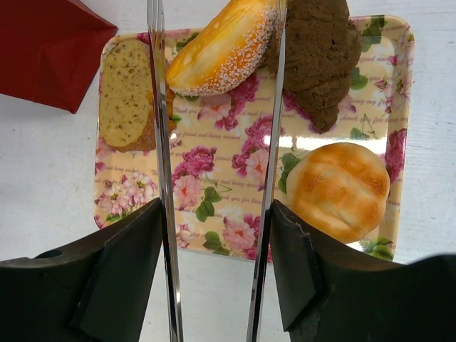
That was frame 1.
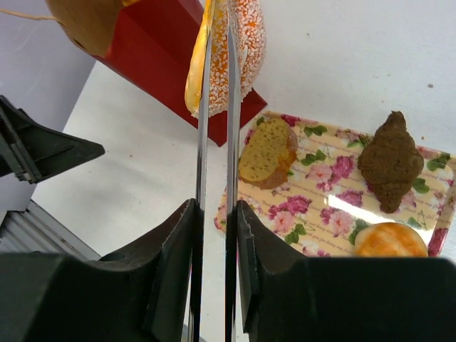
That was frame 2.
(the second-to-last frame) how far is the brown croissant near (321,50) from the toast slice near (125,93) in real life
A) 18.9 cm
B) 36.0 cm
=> A) 18.9 cm
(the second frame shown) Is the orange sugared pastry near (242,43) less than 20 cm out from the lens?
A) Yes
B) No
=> A) Yes
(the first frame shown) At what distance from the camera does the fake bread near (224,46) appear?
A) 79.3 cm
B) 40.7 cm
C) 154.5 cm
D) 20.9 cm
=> D) 20.9 cm
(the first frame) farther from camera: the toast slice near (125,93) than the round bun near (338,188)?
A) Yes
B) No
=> A) Yes
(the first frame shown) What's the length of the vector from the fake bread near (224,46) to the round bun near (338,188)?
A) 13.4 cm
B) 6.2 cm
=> A) 13.4 cm
